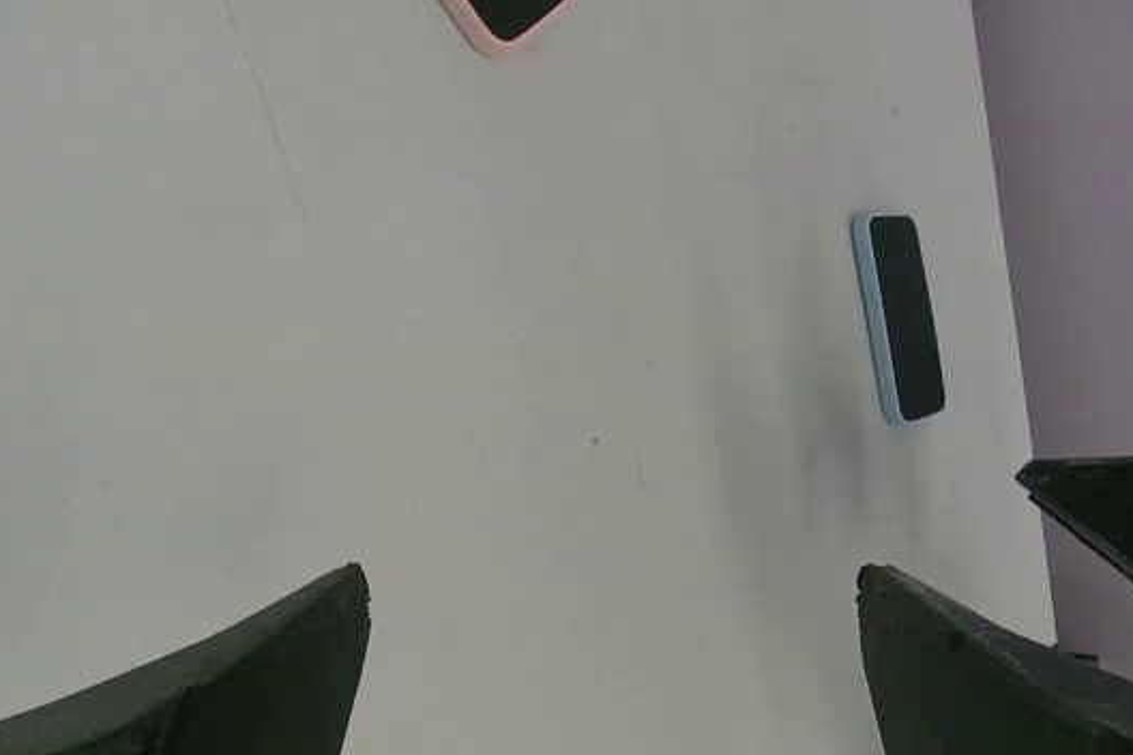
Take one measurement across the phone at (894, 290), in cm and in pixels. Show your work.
Physical span ≈ 14.9 cm
Endpoints: (881, 213), (917, 420)
Apparent span = √((917 − 881)² + (420 − 213)²) = 210 px
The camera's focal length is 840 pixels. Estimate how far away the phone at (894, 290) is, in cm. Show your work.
Depth = focal length × physical span / apparent span = 840 × 14.9 / 210 = 59.6 cm
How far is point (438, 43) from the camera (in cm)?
36.1
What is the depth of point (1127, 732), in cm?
7.4
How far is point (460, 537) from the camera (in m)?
0.351
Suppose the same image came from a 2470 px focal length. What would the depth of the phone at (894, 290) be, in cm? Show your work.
Depth = focal length × physical span / apparent span = 2470 × 14.9 / 210 = 175.3 cm
